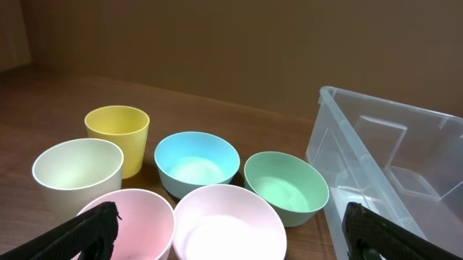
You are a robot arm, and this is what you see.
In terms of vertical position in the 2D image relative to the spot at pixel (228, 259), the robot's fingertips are further up.
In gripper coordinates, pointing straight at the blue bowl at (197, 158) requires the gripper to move down.
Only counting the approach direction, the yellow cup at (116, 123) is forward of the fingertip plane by 23.4 cm.
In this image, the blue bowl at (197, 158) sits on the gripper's left.
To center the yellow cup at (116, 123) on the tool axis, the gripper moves 16.5 cm left and 6.6 cm down.
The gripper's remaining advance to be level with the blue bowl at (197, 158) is 25.7 cm.
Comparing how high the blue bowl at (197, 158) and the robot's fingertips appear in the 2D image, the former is higher.
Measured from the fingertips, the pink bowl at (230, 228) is 20.5 cm away.
